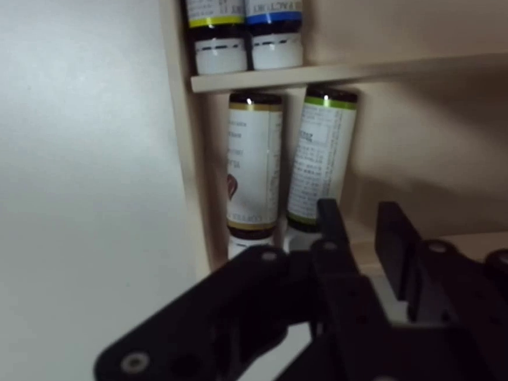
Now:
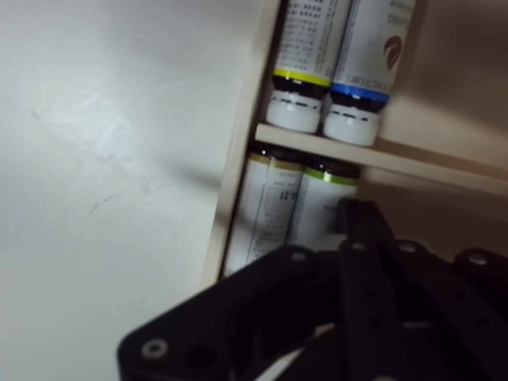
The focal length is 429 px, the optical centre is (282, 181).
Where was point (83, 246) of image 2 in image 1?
out of view
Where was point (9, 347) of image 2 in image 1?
out of view
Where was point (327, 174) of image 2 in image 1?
moved
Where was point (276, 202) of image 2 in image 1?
moved
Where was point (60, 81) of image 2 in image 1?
out of view
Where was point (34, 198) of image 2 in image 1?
out of view
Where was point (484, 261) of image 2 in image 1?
on the gripper
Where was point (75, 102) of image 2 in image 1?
out of view
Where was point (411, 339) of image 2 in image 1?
on the gripper
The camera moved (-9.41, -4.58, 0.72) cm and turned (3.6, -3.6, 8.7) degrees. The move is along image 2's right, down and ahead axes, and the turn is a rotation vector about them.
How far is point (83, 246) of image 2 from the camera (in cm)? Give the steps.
Match in image 1: out of view, so can't triangulate
Depth by eye ~ 20.0 cm
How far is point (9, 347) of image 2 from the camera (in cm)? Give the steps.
Match in image 1: out of view, so can't triangulate
Depth by eye ~ 20.9 cm
